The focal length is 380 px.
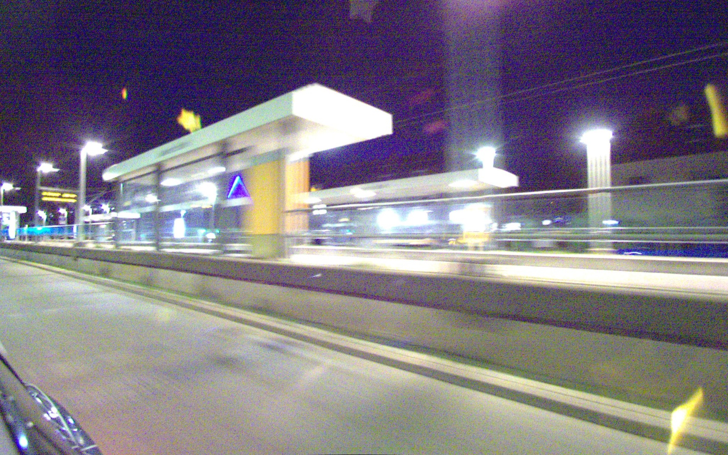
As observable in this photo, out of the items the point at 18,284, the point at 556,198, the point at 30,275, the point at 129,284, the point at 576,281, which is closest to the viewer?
the point at 576,281

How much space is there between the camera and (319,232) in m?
6.10

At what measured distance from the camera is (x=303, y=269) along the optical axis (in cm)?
594

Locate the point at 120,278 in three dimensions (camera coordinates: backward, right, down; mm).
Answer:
(-11509, -7245, 1557)

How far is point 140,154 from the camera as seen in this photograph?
36.9 feet

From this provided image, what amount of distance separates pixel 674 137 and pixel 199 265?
2772cm

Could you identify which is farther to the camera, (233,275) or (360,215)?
(233,275)

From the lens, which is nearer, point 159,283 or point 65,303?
point 65,303

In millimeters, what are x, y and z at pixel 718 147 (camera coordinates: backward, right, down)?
(-20372, 19390, -4118)

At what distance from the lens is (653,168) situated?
22528 mm

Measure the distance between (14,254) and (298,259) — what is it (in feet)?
90.5

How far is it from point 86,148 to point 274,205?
1311 cm

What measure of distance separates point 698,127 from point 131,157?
32111 mm

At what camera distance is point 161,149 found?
33.7 ft

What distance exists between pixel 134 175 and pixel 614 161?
26.0 metres

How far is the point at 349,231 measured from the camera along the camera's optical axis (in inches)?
224

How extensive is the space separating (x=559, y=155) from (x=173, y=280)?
5085cm

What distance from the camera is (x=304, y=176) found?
58478 millimetres

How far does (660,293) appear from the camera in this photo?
306 cm

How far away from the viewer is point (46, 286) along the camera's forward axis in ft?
35.3

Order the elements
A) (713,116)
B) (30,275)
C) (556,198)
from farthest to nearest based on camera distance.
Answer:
(556,198) > (713,116) > (30,275)

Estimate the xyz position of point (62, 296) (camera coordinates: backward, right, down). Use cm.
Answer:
(-878, -687, 159)
